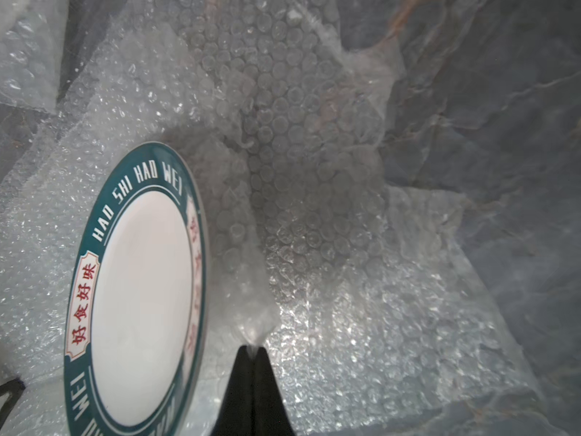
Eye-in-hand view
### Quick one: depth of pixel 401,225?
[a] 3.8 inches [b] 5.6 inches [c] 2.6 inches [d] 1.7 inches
b

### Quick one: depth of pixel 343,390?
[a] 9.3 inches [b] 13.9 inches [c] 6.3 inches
c

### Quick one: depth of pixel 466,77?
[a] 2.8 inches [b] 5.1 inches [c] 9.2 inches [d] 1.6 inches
b

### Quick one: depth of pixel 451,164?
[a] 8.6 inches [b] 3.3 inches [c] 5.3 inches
c

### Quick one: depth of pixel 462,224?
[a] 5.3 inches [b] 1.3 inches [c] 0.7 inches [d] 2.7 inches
a

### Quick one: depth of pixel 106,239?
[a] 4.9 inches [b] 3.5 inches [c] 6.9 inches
c

